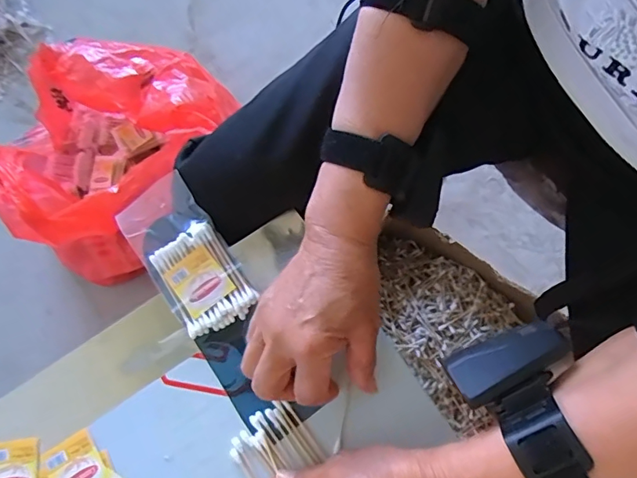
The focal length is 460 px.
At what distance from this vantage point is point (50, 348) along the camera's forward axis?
88.3 cm

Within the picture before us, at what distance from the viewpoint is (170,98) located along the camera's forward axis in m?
0.668

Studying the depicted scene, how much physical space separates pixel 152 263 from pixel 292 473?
193 mm

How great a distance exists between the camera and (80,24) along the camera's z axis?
1155mm

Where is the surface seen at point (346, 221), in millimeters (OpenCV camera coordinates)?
(19, -12, 304)

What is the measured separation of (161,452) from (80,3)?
115.8cm

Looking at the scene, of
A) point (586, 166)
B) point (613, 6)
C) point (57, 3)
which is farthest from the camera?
point (57, 3)

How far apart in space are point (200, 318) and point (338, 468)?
151 millimetres

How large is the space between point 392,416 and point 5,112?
1004 millimetres

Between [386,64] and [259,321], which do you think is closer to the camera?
[386,64]

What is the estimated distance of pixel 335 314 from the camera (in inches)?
11.59

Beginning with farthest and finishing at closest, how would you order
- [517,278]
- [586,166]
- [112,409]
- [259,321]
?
1. [517,278]
2. [586,166]
3. [112,409]
4. [259,321]

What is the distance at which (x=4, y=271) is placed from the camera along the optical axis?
2.833 ft

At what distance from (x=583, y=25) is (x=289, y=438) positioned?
1.031 feet

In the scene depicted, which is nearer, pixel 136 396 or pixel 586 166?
pixel 136 396

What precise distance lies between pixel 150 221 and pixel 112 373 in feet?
0.399

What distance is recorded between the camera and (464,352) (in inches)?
11.47

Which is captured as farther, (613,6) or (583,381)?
(583,381)

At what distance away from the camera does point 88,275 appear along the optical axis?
80.7 cm

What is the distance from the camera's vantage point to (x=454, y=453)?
280 millimetres

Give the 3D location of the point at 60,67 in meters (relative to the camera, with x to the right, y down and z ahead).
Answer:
(-0.384, -0.256, 0.704)

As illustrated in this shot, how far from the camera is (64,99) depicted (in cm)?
76.6

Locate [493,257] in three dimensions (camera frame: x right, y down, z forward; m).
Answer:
(0.315, 0.034, 0.828)
